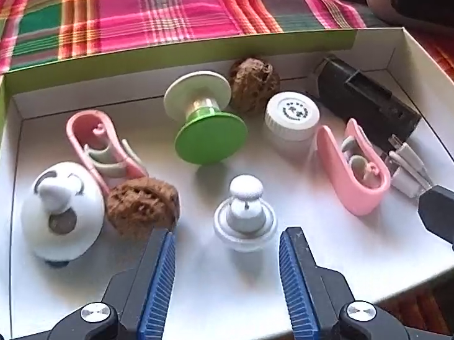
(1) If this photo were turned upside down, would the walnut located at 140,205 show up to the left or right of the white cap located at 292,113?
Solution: right
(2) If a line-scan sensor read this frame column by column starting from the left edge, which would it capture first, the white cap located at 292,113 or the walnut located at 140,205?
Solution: the walnut
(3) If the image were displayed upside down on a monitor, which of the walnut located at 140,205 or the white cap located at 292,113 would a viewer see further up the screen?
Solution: the walnut
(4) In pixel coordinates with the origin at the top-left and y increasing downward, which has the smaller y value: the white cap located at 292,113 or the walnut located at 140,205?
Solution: the white cap
